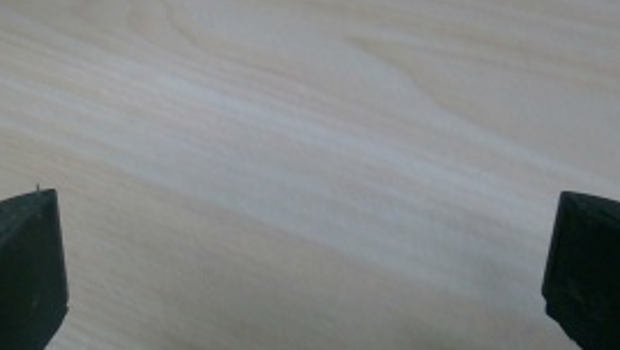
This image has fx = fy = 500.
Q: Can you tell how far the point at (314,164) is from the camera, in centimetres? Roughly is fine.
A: 14 centimetres.
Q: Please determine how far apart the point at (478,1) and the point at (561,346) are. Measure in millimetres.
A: 111 millimetres.
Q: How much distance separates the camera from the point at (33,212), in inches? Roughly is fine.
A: 3 inches.
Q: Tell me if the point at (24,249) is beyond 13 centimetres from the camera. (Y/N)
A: N.
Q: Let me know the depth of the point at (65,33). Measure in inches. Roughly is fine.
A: 7 inches.
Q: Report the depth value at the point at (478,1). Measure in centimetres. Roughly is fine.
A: 17 centimetres.
